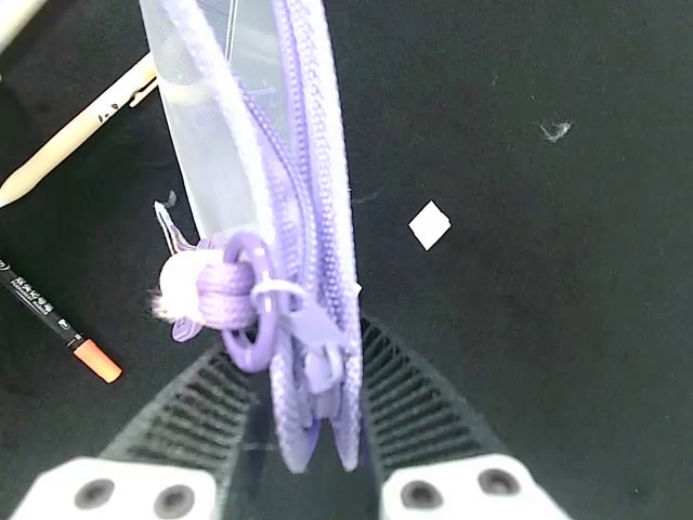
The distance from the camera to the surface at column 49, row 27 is 268 mm.
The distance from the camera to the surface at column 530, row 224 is 328 mm.
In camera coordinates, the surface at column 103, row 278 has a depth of 274 mm.
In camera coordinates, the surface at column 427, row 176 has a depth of 313 mm.
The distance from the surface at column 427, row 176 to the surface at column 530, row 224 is 79 mm.
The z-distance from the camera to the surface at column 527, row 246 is 328 mm.
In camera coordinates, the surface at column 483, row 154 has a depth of 321 mm.
